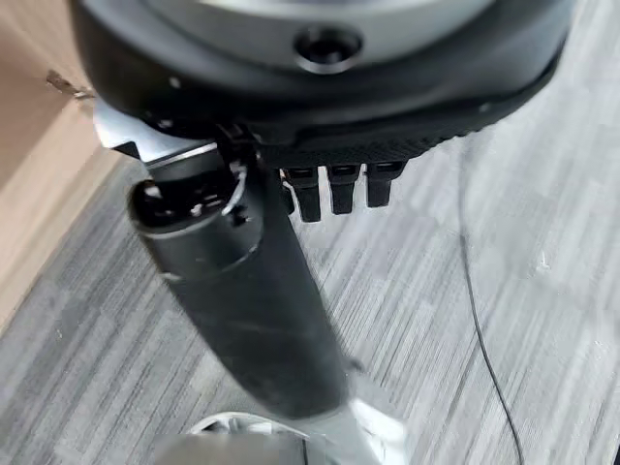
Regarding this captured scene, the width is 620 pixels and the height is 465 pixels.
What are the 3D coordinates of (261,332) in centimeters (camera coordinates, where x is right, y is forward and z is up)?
(-1.4, 8.2, -2.5)

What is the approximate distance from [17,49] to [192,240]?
16.20 inches

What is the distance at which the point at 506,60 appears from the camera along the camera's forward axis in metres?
0.04

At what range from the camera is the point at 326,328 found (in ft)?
0.33

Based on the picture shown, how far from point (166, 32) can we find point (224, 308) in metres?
0.06

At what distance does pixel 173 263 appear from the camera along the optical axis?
0.06 metres

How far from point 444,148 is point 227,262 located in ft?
1.83

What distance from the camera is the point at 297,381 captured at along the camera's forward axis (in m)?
0.10

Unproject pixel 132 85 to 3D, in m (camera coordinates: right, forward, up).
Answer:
(-0.026, 0.043, 0.023)

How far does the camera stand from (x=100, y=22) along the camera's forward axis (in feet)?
0.13

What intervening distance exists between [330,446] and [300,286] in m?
0.19

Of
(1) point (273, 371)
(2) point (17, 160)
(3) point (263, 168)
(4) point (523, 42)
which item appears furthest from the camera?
(2) point (17, 160)

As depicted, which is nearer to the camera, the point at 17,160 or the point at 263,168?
the point at 263,168

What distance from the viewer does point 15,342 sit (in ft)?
1.47

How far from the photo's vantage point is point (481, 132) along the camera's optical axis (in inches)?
21.26

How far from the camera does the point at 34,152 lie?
0.41 metres

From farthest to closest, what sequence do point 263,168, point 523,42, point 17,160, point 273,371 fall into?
point 17,160 > point 273,371 > point 263,168 > point 523,42

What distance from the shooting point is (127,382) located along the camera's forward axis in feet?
1.47

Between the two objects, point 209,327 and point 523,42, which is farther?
point 209,327

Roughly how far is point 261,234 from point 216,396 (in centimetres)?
46.6

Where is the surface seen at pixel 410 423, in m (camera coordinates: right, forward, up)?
(0.153, 0.444, -0.276)

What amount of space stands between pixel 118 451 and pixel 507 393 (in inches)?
23.67

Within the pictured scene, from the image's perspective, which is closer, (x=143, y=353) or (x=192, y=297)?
(x=192, y=297)
